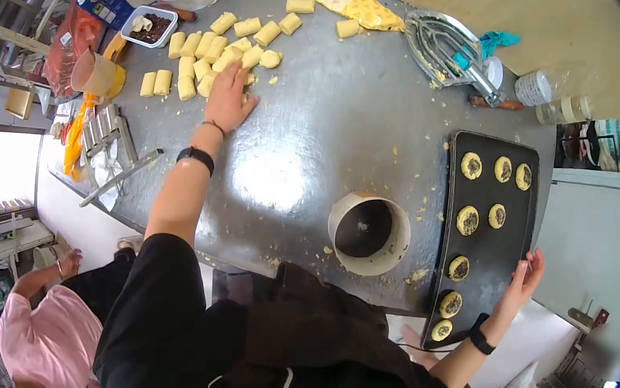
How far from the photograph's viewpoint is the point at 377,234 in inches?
20.98

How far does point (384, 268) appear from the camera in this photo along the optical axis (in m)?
0.441

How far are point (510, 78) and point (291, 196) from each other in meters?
0.791

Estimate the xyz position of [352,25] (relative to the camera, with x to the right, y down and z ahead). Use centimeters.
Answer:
(10.5, -39.9, 47.8)

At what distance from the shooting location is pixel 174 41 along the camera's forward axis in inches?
17.70

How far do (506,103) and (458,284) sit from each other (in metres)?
0.545

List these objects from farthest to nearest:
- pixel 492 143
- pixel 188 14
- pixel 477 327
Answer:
1. pixel 492 143
2. pixel 188 14
3. pixel 477 327

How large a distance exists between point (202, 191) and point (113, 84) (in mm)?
457

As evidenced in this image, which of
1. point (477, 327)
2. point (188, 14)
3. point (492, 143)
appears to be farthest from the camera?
point (492, 143)

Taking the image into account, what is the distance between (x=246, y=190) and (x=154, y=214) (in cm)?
23.8

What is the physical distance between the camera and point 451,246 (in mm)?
544

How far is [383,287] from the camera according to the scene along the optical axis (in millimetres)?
564

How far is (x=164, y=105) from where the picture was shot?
0.495 m

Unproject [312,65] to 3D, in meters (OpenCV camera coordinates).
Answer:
(0.007, -0.289, 0.500)

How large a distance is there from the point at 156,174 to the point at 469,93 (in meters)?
0.854

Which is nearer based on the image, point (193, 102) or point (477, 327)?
point (477, 327)

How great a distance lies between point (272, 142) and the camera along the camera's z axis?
517mm

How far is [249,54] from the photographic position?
47.1 cm

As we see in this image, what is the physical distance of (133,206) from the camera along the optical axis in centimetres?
51.8

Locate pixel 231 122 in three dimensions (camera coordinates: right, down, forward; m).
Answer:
(-0.153, -0.141, 0.450)

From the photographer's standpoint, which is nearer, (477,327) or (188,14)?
(477,327)

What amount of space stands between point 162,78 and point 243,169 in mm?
311

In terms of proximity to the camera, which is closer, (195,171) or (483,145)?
(195,171)
